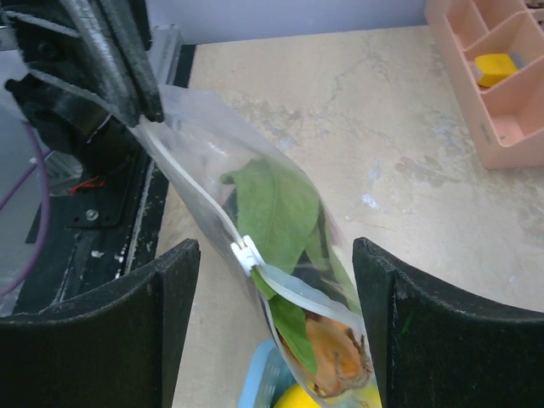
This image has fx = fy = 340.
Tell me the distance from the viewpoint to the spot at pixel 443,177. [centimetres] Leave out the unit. 39.5
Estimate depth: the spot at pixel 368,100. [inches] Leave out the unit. 18.3
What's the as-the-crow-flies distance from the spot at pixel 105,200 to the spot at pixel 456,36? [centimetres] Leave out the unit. 54.4
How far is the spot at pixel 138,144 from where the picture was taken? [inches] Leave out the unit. 17.8
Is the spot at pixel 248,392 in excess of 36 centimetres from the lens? No.
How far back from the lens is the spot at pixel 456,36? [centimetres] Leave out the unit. 48.9
